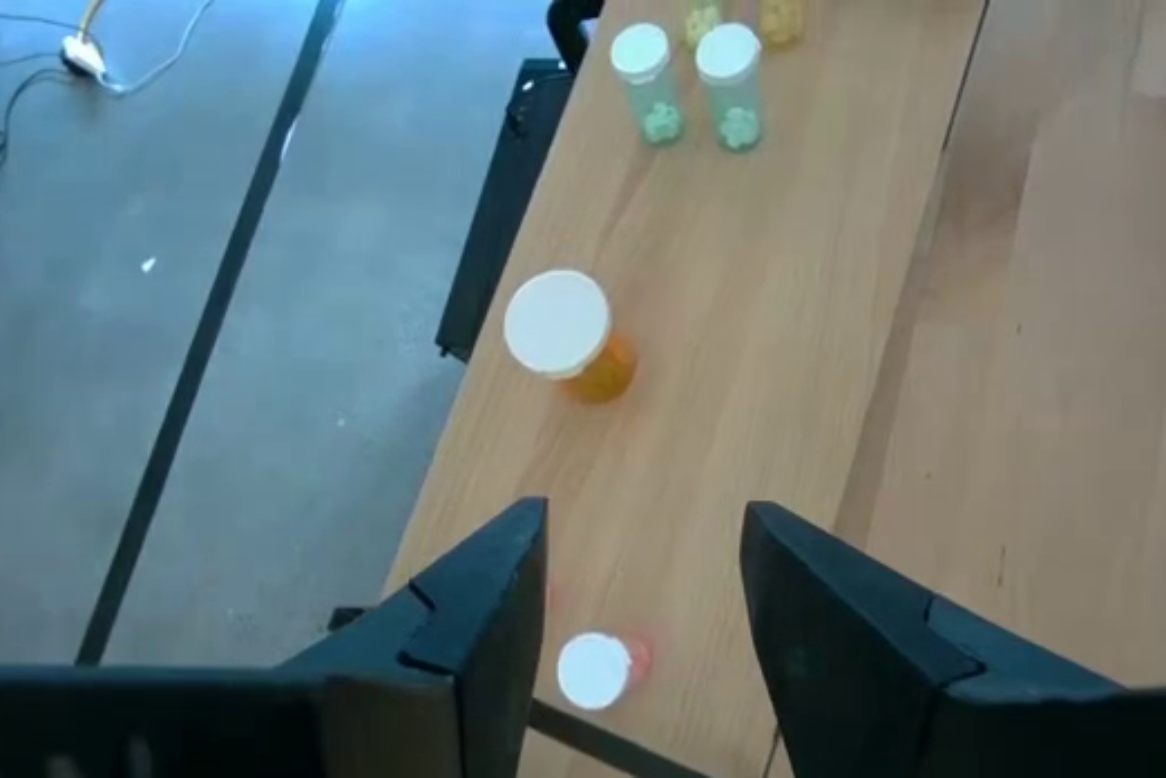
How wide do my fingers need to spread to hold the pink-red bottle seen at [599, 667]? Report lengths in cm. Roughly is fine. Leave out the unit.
3

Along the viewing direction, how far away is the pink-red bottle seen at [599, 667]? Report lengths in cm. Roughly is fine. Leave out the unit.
27

